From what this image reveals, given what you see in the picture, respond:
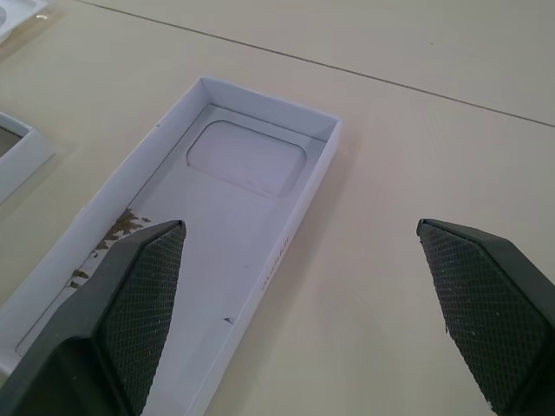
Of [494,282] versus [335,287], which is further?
[335,287]

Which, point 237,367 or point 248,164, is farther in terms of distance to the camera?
point 248,164

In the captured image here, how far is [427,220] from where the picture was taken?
10.1 cm

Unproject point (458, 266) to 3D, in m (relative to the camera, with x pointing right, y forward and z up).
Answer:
(0.044, 0.081, -0.014)

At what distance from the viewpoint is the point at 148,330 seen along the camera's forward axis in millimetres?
72

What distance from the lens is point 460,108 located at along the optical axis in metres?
0.24

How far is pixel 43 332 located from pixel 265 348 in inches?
4.59

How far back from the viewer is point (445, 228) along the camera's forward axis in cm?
8.9

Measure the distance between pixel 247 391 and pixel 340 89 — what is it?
0.21 m

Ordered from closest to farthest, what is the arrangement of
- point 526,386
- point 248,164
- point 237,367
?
point 526,386
point 237,367
point 248,164

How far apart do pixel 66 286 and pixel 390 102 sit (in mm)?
234

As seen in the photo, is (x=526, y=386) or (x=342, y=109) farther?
(x=342, y=109)

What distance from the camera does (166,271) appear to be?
83 mm

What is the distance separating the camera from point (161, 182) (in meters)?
0.22

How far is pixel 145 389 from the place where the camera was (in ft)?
0.23

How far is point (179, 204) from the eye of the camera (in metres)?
0.21

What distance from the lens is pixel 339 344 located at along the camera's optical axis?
0.521ft

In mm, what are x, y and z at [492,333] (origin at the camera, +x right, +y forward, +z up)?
(44, 69, -26)

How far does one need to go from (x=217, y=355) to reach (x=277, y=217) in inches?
3.14

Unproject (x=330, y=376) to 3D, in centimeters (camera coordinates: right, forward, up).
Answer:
(2.6, 15.2, -7.6)

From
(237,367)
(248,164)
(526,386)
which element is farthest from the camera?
(248,164)

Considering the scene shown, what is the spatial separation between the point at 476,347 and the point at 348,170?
14.8 cm

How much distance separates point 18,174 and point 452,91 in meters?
0.30
